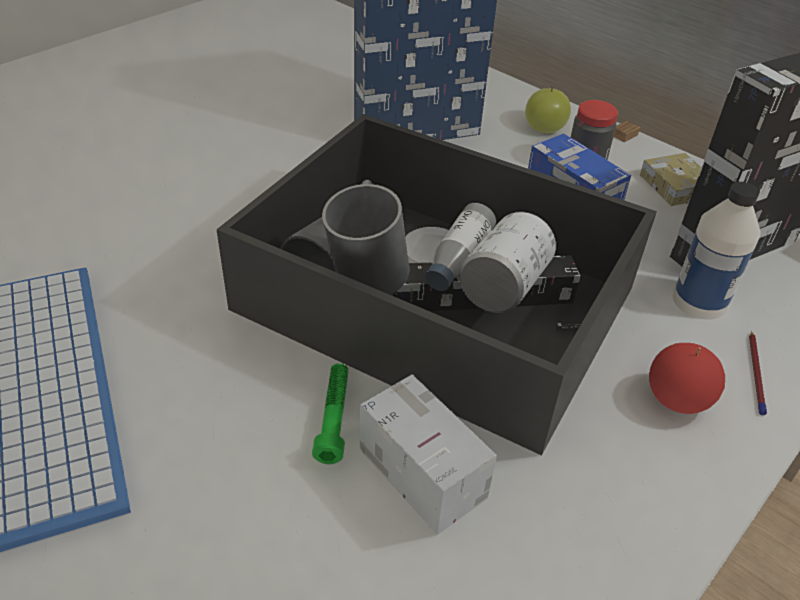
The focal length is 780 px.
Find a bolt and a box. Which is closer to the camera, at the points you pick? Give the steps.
Bolt: pixel (332, 419), depth ≈ 77.6 cm
Box: pixel (426, 453), depth ≈ 69.4 cm
Compare the depths: 69.4 < 77.6
Closer: box
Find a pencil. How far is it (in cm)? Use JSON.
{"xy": [757, 375], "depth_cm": 86.8}
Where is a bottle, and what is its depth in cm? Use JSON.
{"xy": [459, 244], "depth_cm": 88.5}
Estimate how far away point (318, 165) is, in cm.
96.3
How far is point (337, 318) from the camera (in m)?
0.823
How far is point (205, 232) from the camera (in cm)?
102.8
